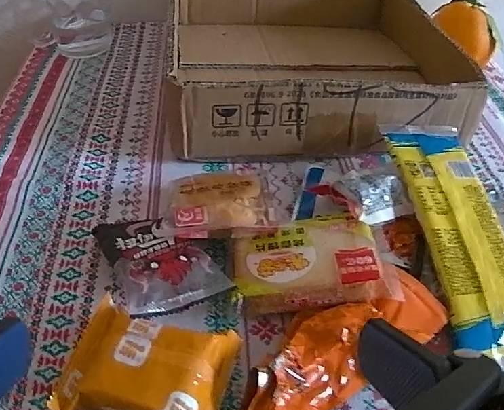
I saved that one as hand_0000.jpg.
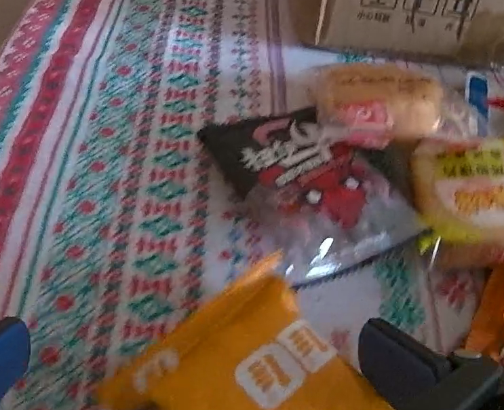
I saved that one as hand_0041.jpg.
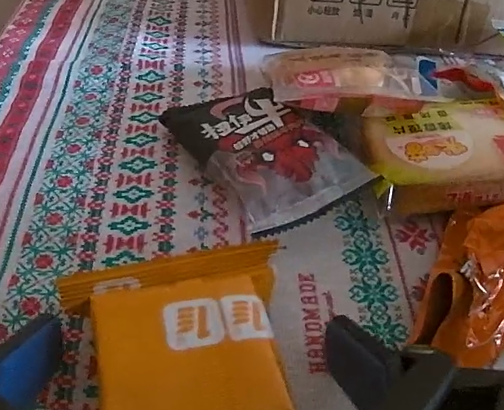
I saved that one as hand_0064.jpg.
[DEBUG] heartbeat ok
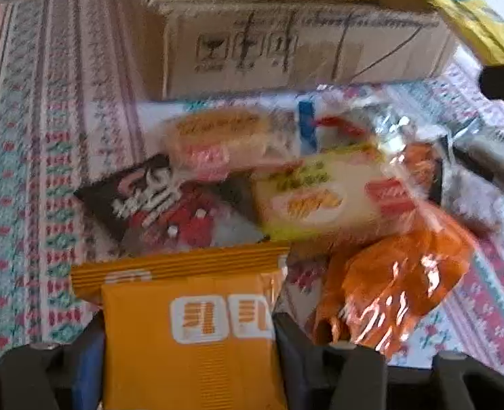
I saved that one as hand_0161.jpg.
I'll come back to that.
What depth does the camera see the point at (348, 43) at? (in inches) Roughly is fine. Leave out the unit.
13
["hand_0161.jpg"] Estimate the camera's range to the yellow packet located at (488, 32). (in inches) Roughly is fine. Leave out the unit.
10
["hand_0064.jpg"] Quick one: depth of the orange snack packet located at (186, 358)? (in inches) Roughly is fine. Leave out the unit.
5
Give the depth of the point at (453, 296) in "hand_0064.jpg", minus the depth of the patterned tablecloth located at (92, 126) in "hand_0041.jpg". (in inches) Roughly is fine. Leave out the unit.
-3
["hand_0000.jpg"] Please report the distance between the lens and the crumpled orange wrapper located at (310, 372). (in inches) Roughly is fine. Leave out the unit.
10
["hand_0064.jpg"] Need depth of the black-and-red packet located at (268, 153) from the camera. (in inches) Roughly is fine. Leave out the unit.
8
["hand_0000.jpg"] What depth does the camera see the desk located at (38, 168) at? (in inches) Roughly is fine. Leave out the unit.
14
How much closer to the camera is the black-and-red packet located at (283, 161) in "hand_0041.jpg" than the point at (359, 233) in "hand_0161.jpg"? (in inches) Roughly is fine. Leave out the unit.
2
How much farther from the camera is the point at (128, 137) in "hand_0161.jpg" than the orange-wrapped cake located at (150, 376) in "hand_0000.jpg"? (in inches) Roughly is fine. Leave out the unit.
3
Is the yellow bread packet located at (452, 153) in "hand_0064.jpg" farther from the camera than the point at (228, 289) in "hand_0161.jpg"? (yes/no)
yes
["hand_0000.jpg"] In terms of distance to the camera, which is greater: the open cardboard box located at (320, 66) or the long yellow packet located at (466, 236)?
open cardboard box
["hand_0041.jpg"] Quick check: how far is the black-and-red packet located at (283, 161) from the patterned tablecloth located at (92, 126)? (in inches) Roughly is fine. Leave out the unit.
4
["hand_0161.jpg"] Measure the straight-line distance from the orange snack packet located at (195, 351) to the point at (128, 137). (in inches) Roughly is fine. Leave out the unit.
8
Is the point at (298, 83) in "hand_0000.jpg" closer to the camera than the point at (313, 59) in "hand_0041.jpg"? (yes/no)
no
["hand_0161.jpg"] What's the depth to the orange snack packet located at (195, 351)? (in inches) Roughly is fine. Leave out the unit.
5
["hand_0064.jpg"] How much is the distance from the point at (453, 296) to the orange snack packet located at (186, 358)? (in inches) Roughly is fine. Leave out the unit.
3
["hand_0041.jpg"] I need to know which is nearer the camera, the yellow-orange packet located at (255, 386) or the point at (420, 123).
yellow-orange packet located at (255, 386)
